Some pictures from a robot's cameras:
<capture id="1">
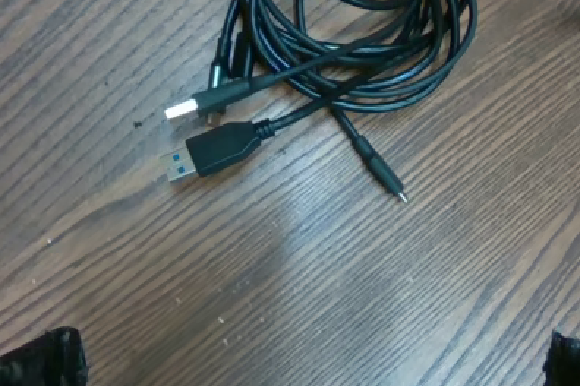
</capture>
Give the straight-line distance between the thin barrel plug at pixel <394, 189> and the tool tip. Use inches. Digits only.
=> 6.0
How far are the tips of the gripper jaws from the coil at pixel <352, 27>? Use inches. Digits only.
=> 7.6
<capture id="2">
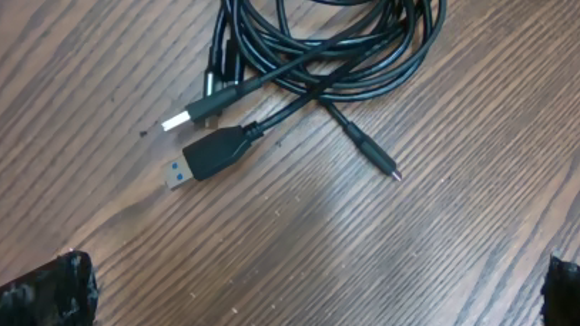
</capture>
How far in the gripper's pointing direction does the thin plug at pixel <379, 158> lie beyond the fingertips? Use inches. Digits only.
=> 5.5
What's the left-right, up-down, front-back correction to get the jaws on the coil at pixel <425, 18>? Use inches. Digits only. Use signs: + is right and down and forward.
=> (2.0, -0.5, 6.6)
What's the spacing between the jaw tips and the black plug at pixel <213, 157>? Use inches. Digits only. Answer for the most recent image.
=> 4.8
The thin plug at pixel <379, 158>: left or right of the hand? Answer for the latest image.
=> right
